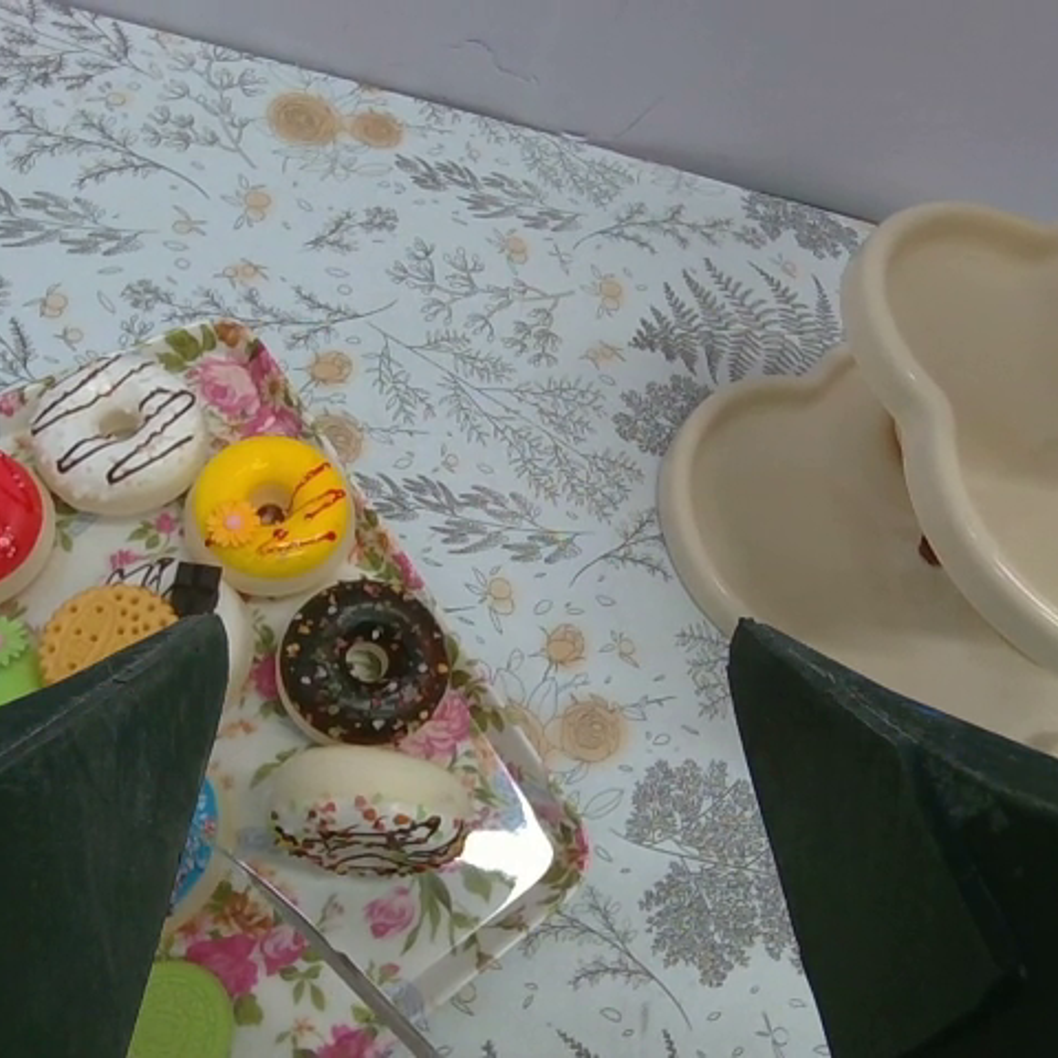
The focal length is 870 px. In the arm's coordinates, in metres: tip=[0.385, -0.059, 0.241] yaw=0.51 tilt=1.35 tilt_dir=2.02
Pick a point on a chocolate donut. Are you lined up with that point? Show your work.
Chocolate donut: at (355, 627)
Where the gripper would land if it went straight down: (365, 789)
Offset right in the picture ~ -0.004 m
Offset up in the picture ~ 0.069 m
Picture right, in the arm's axes = (cos(yaw), sin(yaw)) = (cos(0.51), sin(0.51)) = (0.873, 0.488)
Picture up, in the arm's axes = (-sin(yaw), cos(yaw)) = (-0.488, 0.873)
Move = offset right * picture right + offset up * picture up = -0.004 * (0.873, 0.488) + 0.069 * (-0.488, 0.873) = (-0.037, 0.058) m
Goal = tip + move = (0.385, -0.059) + (-0.037, 0.058) = (0.348, -0.001) m
Distance to move = sqrt((-0.037)**2 + 0.058**2) = 0.069 m
Lined up (within 0.02 m)? 0.069 >= 0.02, so no
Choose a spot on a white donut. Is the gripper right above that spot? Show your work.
White donut: at (120, 439)
Where the gripper would land if it went straight down: (365, 789)
Offset right in the picture ~ -0.103 m
Offset up in the picture ~ 0.137 m
Picture right, in the arm's axes = (cos(yaw), sin(yaw)) = (cos(0.51), sin(0.51)) = (0.873, 0.488)
Picture up, in the arm's axes = (-sin(yaw), cos(yaw)) = (-0.488, 0.873)
Move = offset right * picture right + offset up * picture up = -0.103 * (0.873, 0.488) + 0.137 * (-0.488, 0.873) = (-0.157, 0.069) m
Goal = tip + move = (0.385, -0.059) + (-0.157, 0.069) = (0.228, 0.010) m
Distance to move = sqrt((-0.157)**2 + 0.069**2) = 0.171 m
Lined up (within 0.02 m)? 0.171 >= 0.02, so no
